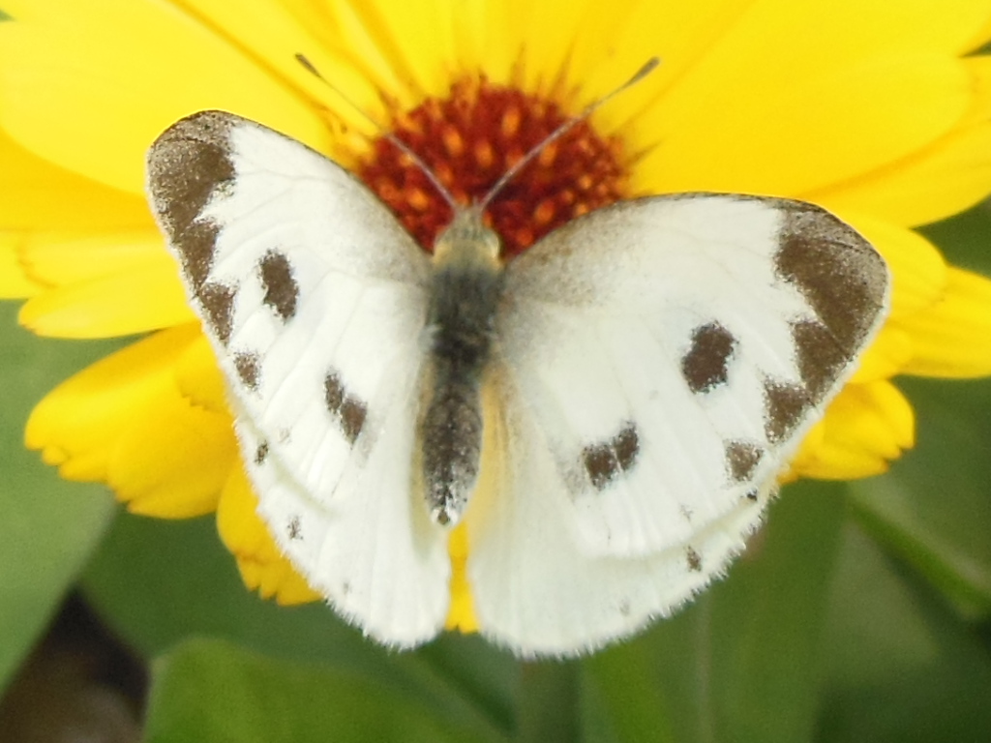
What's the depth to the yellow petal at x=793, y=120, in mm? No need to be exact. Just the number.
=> 119
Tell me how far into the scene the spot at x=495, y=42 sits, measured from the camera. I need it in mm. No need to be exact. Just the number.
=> 139
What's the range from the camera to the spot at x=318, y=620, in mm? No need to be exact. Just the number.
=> 144
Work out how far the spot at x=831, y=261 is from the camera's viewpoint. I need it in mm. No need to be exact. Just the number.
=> 99
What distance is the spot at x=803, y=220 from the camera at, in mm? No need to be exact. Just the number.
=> 99
